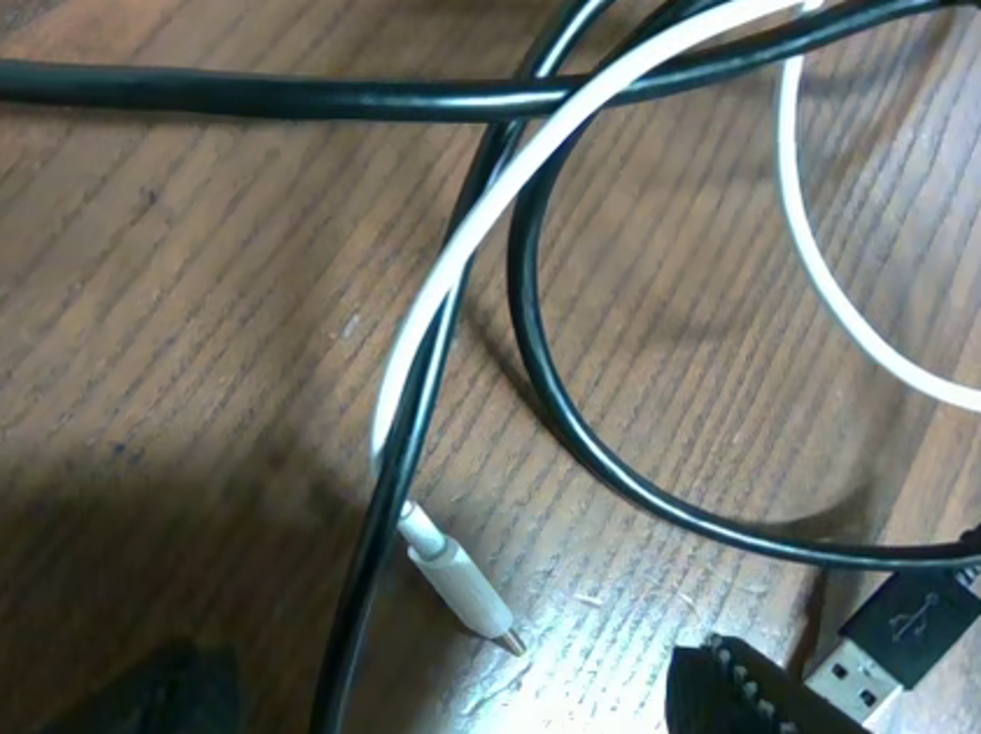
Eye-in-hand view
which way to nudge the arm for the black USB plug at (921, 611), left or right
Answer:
Relative to the end effector, the black USB plug at (921, 611) falls on the right.
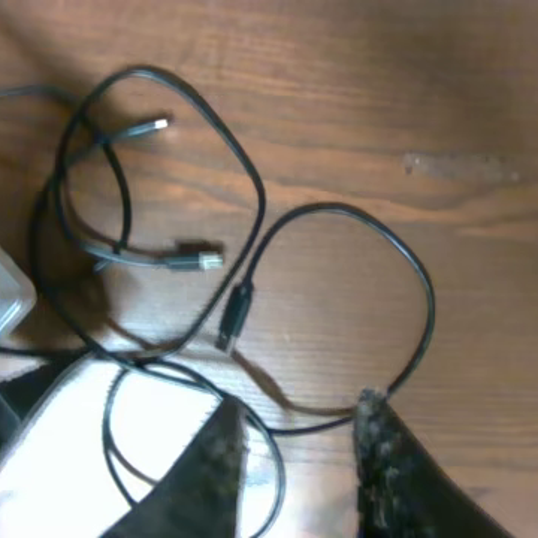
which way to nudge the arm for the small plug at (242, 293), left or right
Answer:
Relative to the end effector, the small plug at (242, 293) falls on the left.
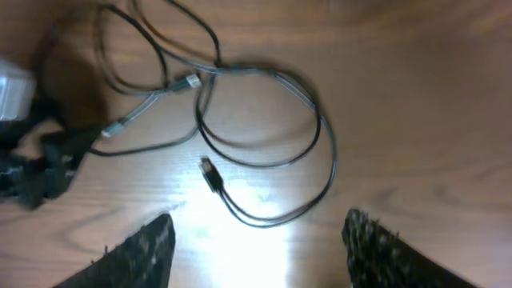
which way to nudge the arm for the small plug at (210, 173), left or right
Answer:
Relative to the end effector, the small plug at (210, 173) falls on the left.
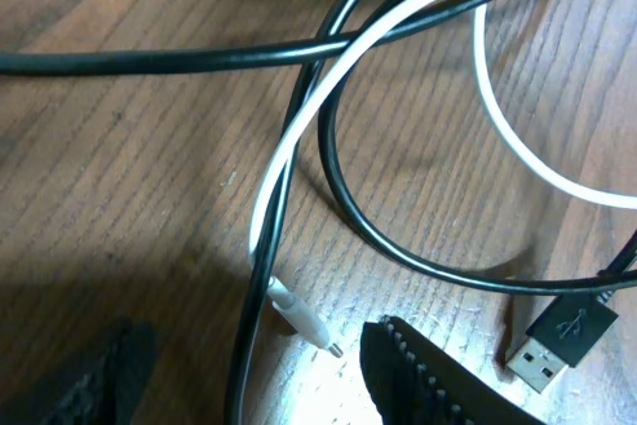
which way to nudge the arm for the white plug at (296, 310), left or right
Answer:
Relative to the end effector, the white plug at (296, 310) falls on the right.
